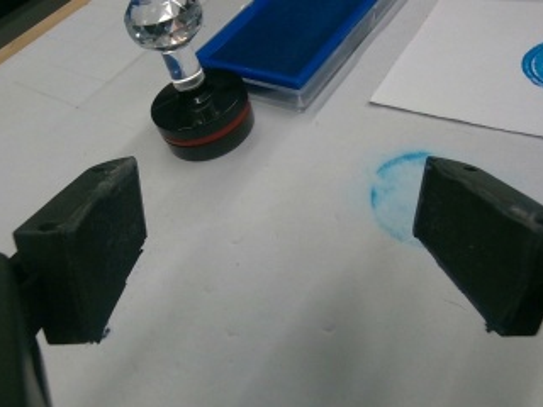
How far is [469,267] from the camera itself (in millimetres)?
87

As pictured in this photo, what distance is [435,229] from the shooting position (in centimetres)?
9.9

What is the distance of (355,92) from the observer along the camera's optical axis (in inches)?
7.99

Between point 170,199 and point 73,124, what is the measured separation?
11.7 centimetres

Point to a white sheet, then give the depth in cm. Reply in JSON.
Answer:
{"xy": [494, 77], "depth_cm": 18.7}

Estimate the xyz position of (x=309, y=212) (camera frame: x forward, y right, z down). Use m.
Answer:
(0.163, 0.017, 0.004)

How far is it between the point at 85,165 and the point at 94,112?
0.053 meters

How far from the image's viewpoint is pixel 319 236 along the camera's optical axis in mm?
155

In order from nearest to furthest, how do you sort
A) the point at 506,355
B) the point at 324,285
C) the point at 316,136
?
the point at 506,355 < the point at 324,285 < the point at 316,136

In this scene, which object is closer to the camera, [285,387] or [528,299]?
[528,299]

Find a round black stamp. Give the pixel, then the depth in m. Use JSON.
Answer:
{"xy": [201, 119], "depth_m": 0.182}

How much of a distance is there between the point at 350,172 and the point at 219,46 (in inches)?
5.09

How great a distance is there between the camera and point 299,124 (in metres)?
0.198

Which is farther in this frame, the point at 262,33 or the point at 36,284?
the point at 262,33

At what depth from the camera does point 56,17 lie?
0.419 m

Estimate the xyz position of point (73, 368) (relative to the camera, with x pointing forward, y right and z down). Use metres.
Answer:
(0.142, -0.078, 0.065)

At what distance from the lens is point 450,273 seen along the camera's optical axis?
9.5cm

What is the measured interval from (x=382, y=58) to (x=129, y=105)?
165 millimetres

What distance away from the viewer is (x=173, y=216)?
0.586ft
